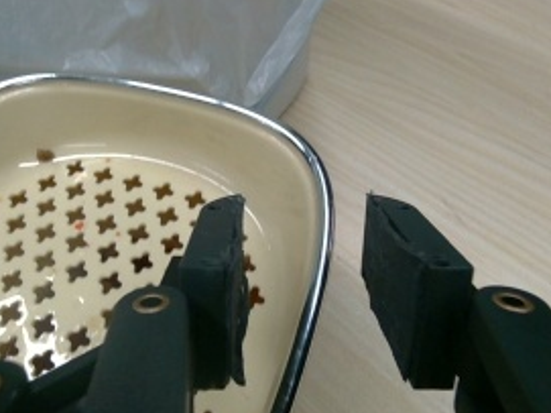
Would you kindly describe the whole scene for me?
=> A cream-coloured tray with a shiny metallic rim and rows of cross-shaped holes sits on a light wood-grain surface, with a few small bits of residue on it. Two dark gripper fingers are open on either side of the tray's right edge. Behind the tray is a container covered or lined with translucent plastic.
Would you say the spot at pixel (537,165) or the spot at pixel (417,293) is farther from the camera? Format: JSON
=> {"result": "spot at pixel (537,165)"}
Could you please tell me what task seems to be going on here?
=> Possibly gripping the tray's rim
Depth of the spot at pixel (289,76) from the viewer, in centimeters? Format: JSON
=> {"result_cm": 29.4}
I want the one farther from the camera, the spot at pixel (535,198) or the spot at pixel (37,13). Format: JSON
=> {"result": "spot at pixel (535,198)"}
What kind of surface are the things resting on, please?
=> A light wood-grain tabletop
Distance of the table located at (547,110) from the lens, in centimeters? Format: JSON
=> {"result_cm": 31.6}
